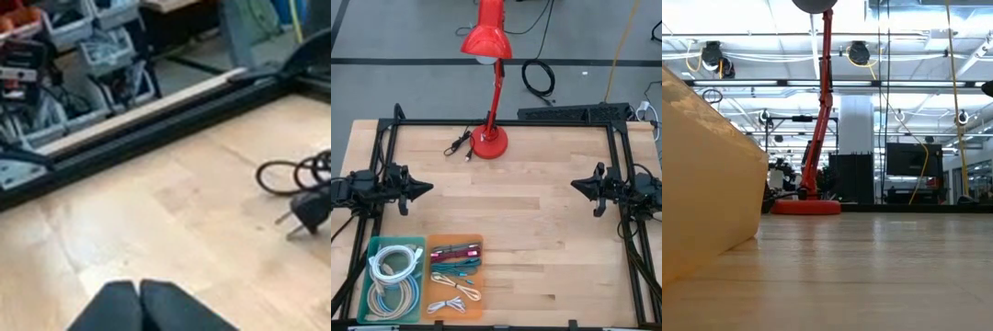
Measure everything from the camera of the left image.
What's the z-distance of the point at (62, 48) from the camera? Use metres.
2.996 metres

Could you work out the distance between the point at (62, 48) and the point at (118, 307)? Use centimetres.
297.8 centimetres

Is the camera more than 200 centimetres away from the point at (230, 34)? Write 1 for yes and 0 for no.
1

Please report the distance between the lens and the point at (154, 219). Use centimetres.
63.1 centimetres

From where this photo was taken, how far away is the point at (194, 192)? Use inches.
26.0 inches

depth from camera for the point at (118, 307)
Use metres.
0.093 metres

